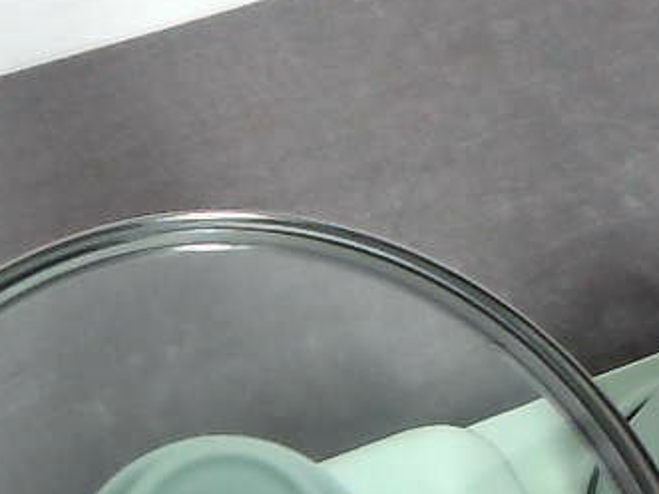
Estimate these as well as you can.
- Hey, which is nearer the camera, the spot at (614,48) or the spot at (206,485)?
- the spot at (206,485)
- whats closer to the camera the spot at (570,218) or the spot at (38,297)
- the spot at (38,297)
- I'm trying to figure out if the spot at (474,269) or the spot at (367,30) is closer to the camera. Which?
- the spot at (474,269)
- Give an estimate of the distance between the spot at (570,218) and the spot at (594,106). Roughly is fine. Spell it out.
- eight centimetres
